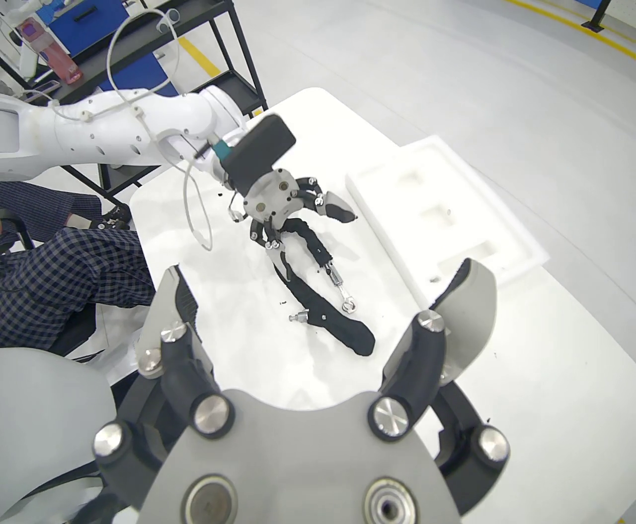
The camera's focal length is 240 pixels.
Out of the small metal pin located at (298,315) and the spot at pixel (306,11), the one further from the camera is the spot at pixel (306,11).
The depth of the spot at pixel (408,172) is 17.9 inches.
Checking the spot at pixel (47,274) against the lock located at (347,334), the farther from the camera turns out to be the spot at pixel (47,274).
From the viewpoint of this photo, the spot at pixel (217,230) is 20.1 inches away.
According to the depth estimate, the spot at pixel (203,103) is 11.6 inches from the camera.
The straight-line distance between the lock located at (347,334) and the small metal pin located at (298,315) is 3.4 inches.
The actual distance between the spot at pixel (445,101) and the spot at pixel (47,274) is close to 74.8 inches.
